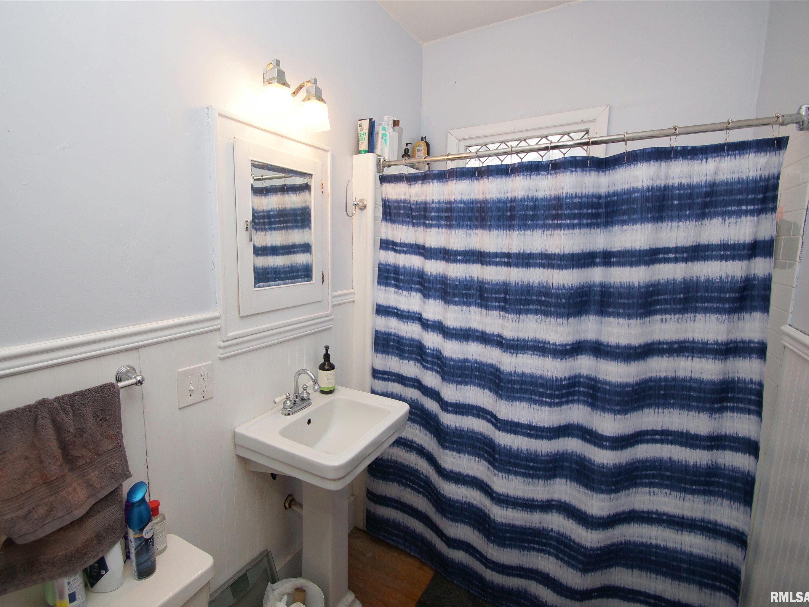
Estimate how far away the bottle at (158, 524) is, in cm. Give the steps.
Edges: (154, 500), (162, 553)
Real span ≈ 14.3 cm
Span in the image = √((162 − 154)² + (553 − 500)²) = 54 px
Focal length ≈ 380 px
Distance from the camera = focal length × real span / span in the image = 380 × 14.3 / 54 = 100.6 cm
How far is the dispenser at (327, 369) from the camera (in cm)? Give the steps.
Edges: (326, 345), (327, 394)
Real span ≈ 21.0 cm
Span in the image = √((327 − 326)² + (394 − 345)²) = 49 px
Distance from the camera = focal length × real span / span in the image = 380 × 21.0 / 49 = 162.9 cm
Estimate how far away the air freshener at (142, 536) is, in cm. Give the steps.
Edges: (134, 483), (145, 578)
Real span ≈ 23.3 cm
Span in the image = √((145 − 134)² + (578 − 483)²) = 96 px
Distance from the camera = focal length × real span / span in the image = 380 × 23.3 / 96 = 92.2 cm
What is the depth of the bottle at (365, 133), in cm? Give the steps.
Edges: (365, 118), (365, 153)
Real span ≈ 15.9 cm
Span in the image = 153 − 118 = 35 px
Distance from the camera = focal length × real span / span in the image = 380 × 15.9 / 35 = 172.6 cm
